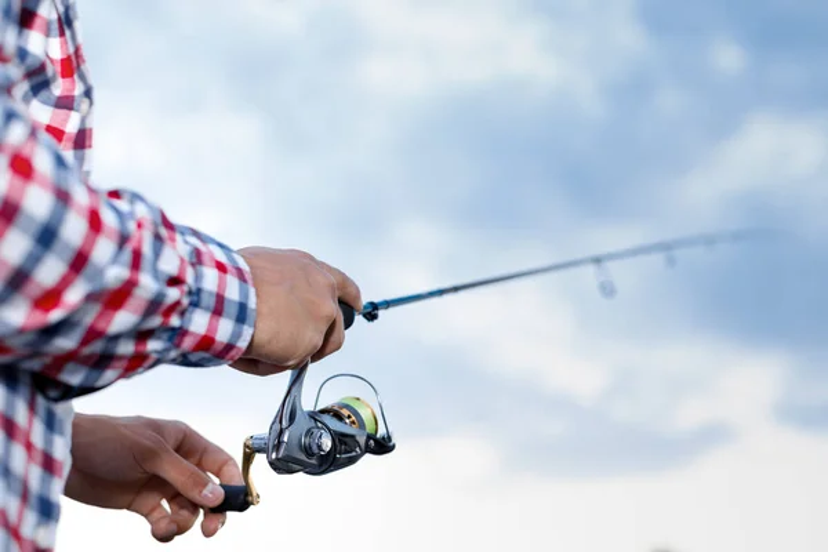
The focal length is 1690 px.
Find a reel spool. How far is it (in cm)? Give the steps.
Position in the image: (353, 414)
Edge pixels: (326, 406), (378, 422)
Span in pixels = √((378 - 326)² + (422 - 406)²) = 54 px
Physical span ≈ 4.6 cm
Depth = focal length · physical span / span in pixels = 1690 · 4.6 / 54 = 144.0 cm
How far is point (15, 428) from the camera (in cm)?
101.6
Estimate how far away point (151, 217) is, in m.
1.00
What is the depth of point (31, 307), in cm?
94.3
